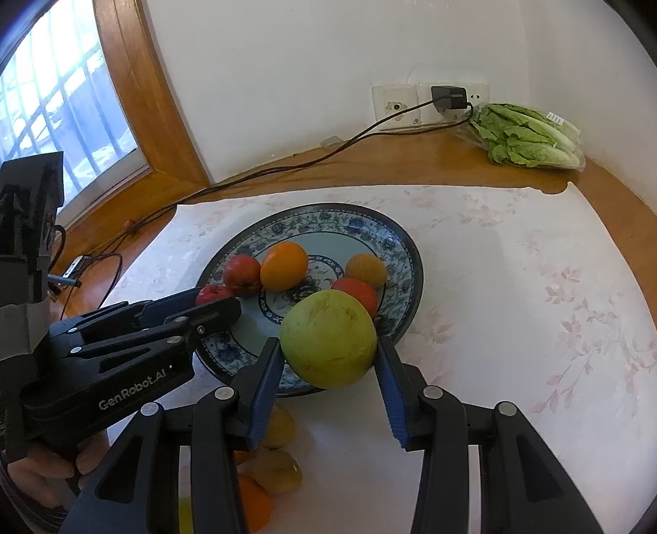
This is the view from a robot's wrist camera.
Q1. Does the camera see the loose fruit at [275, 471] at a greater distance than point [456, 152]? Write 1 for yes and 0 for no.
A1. 0

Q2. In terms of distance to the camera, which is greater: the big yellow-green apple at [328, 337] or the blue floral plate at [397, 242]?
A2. the blue floral plate

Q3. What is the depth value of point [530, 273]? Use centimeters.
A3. 15.4 centimetres

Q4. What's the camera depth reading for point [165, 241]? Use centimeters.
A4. 32.1 centimetres

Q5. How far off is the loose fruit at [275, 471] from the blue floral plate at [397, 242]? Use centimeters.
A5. 16.9 centimetres

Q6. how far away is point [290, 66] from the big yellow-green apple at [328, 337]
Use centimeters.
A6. 44.4 centimetres

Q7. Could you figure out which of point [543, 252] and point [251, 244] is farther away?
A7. point [251, 244]

